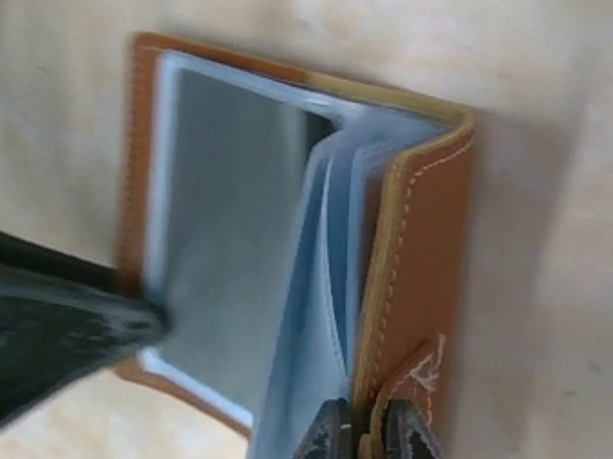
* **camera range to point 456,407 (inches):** 7.3
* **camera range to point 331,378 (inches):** 5.5
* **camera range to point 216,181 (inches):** 8.4
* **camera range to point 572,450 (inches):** 6.7
